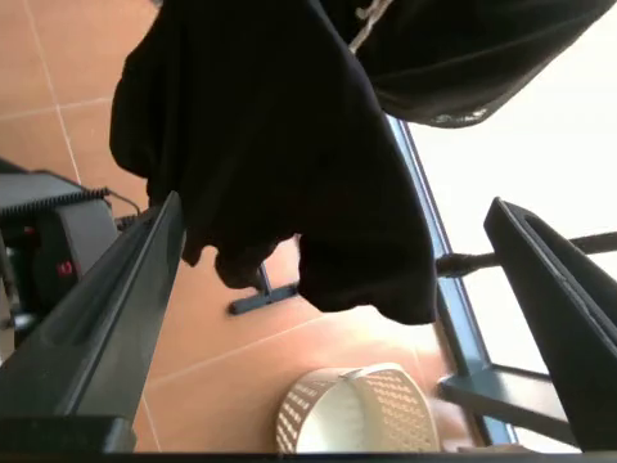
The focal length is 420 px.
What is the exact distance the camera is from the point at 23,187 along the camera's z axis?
879 mm

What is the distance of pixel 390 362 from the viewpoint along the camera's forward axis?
1.307 metres

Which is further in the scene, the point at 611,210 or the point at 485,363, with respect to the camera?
the point at 485,363

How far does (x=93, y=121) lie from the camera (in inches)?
46.55

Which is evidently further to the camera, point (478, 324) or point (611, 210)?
point (478, 324)

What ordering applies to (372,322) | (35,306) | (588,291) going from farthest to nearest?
1. (372,322)
2. (35,306)
3. (588,291)

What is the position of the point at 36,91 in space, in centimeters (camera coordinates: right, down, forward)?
(-76.9, -39.5, 114.9)

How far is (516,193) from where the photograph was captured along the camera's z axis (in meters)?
1.208

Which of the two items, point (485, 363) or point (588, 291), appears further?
point (485, 363)

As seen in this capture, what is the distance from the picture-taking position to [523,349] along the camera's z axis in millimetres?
1299

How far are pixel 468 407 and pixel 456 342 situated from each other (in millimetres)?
202

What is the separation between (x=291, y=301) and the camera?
124.6cm

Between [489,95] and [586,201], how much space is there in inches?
25.35

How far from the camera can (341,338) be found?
4.167 feet

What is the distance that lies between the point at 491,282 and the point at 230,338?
85.4 centimetres

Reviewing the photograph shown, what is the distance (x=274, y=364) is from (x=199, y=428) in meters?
0.264

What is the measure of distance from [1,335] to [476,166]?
4.230 ft

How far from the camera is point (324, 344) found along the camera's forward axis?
1.254 metres

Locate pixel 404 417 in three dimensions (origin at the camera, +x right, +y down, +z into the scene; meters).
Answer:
(0.276, 0.535, 1.181)

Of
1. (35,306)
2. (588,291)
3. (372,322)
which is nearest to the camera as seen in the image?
(588,291)

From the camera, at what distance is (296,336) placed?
1.234 metres

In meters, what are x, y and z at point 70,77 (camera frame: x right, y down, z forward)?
(-0.692, -0.446, 1.182)
